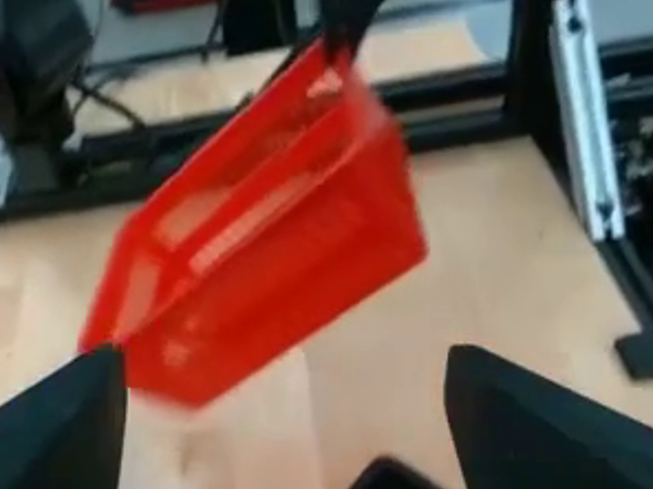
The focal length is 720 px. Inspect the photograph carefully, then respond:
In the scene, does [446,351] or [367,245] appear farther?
[446,351]

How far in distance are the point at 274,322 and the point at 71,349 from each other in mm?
218

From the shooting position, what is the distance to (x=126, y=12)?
2557 mm

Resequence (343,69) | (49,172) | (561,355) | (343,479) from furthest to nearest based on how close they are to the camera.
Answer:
1. (49,172)
2. (561,355)
3. (343,479)
4. (343,69)

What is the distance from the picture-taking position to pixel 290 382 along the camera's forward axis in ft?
1.326

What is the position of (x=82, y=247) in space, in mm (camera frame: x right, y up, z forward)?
(-175, -2, 495)

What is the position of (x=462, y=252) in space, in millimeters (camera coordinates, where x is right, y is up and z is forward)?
(83, -5, 464)

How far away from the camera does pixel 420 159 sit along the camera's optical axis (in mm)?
530

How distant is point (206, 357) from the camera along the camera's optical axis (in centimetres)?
27.7

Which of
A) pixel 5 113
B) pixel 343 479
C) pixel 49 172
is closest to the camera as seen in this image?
pixel 343 479

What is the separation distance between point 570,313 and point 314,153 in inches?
7.92

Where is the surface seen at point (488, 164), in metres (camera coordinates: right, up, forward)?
(0.110, 0.056, 0.519)

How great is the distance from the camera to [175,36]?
240.1cm

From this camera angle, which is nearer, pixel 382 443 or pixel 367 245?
pixel 367 245

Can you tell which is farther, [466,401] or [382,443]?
[382,443]

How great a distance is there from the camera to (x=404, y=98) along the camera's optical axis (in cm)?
55.5

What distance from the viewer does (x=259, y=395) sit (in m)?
0.399

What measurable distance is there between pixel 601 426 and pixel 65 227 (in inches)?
19.11

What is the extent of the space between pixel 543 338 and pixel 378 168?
0.212m

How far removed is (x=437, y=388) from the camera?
1.296ft

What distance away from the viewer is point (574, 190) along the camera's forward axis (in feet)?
1.585

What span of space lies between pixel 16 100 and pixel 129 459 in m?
0.250

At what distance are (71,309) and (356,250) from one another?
0.270 m
